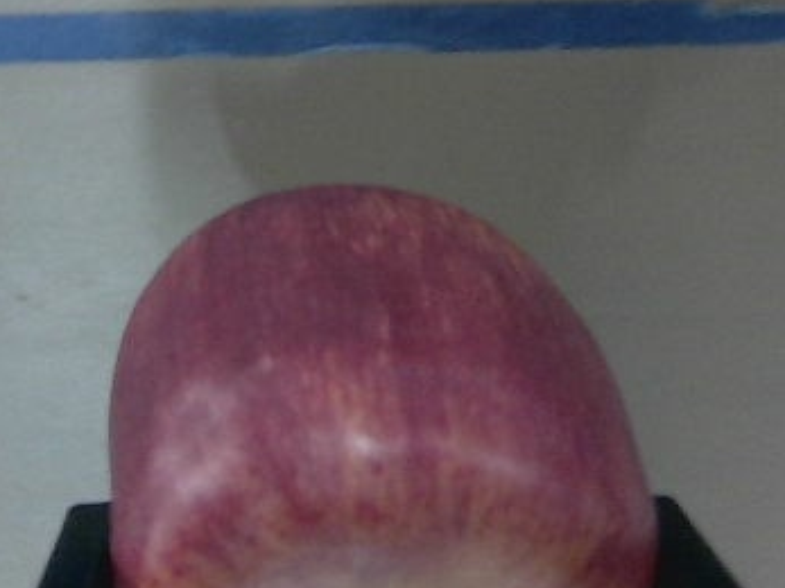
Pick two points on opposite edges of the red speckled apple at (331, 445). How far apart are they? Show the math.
True span ≈ 6.2 cm
Opposite edges: (111, 445), (632, 445)
Apparent span = 632 − 111 = 521 px
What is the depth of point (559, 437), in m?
0.116
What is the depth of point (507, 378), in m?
0.117
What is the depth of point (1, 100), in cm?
19.9
